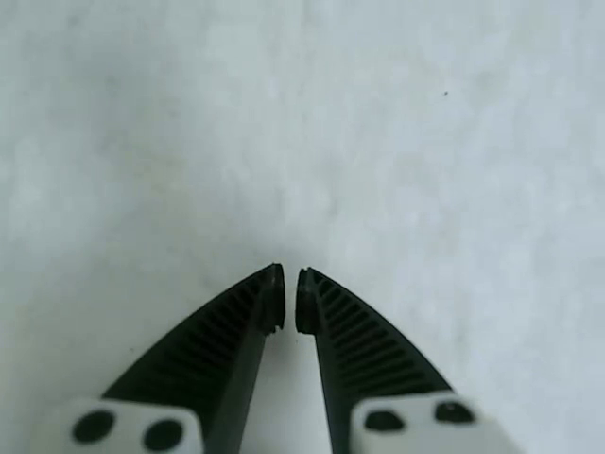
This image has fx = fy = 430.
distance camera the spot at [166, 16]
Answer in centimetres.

Roughly 15.4 cm.

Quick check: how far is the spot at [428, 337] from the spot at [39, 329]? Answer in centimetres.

Roughly 13.2 cm.

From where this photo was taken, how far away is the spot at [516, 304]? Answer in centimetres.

Roughly 13.7 cm.

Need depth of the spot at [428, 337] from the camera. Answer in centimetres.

Roughly 13.8 cm.

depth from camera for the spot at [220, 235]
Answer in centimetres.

Roughly 14.6 cm.

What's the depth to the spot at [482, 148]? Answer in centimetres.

Roughly 14.2 cm.

